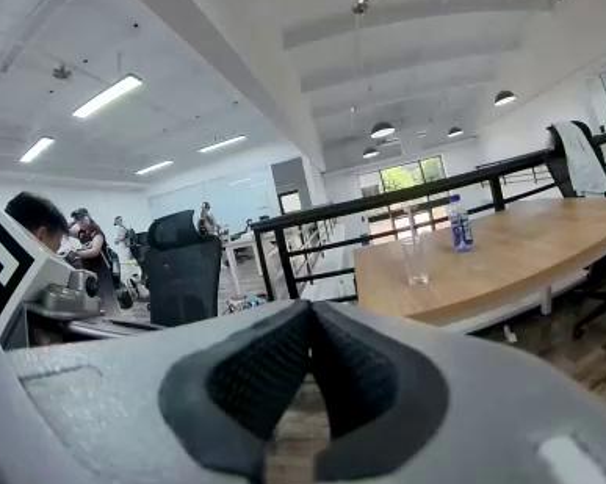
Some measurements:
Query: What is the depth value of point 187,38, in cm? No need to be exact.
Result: About 100 cm from the camera.
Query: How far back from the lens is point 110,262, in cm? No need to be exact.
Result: 256 cm or so.
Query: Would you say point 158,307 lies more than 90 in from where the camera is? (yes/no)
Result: no
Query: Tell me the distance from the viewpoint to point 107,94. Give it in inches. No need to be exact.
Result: 79 in from the camera.
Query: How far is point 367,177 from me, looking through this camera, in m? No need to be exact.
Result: Maybe 6.12 m.
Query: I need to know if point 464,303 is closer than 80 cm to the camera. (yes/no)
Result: yes
